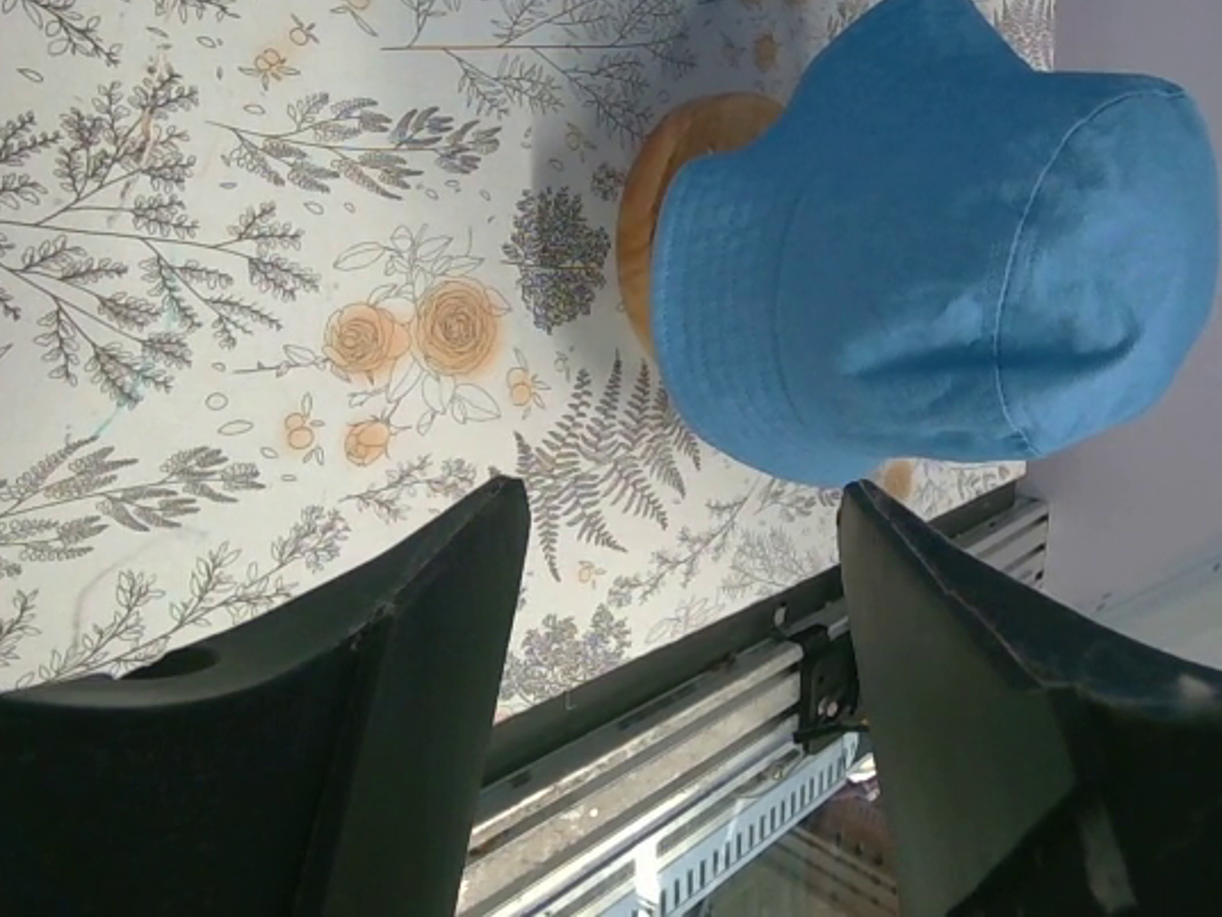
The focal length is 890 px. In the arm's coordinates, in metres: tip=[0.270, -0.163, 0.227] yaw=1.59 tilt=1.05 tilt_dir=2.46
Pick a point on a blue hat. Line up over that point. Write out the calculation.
Blue hat: at (956, 265)
Going straight down, the gripper lands at: (199, 373)
Offset right in the image ≈ 0.170 m
Offset up in the image ≈ 0.035 m
Image right, in the arm's axes = (cos(yaw), sin(yaw)) = (cos(1.59), sin(1.59)) = (-0.019, 1.000)
Image up, in the arm's axes = (-sin(yaw), cos(yaw)) = (-1.000, -0.019)
Move = offset right × image right + offset up × image up = 0.170 × (-0.019, 1.000) + 0.035 × (-1.000, -0.019) = (-0.038, 0.169) m
New position = tip + move = (0.270, -0.163) + (-0.038, 0.169) = (0.232, 0.006) m
Length of the move = √((-0.038)² + 0.169²) = 0.173 m
Already lined up (within 0.02 m)? 0.173 ≥ 0.02, so no
